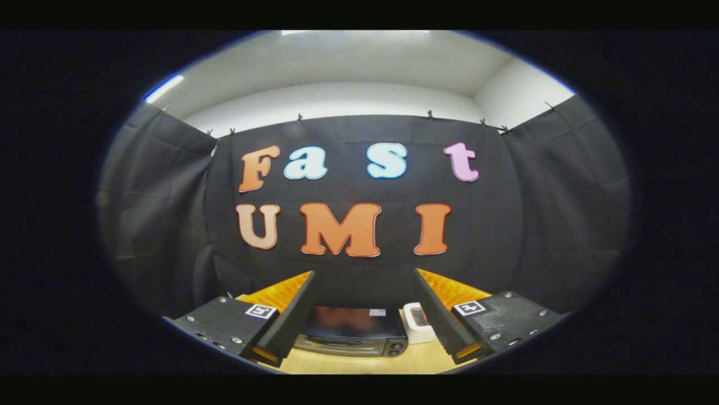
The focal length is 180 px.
Query: What is the distance between the camera and pixel (x=250, y=268)?
a) 184 centimeters
b) 732 centimeters
c) 92 centimeters
d) 367 centimeters
Result: c) 92 centimeters
Query: Can you measure pixel (x=378, y=230) to pixel (x=250, y=268)?
a) 21 centimeters
b) 161 centimeters
c) 82 centimeters
d) 41 centimeters
Result: c) 82 centimeters
Query: Tell me the distance from the camera to pixel (x=478, y=128).
a) 379 centimeters
b) 101 centimeters
c) 195 centimeters
Result: b) 101 centimeters
Query: At what distance from the camera does pixel (x=378, y=230) appear?
a) 402 centimeters
b) 192 centimeters
c) 91 centimeters
Result: c) 91 centimeters
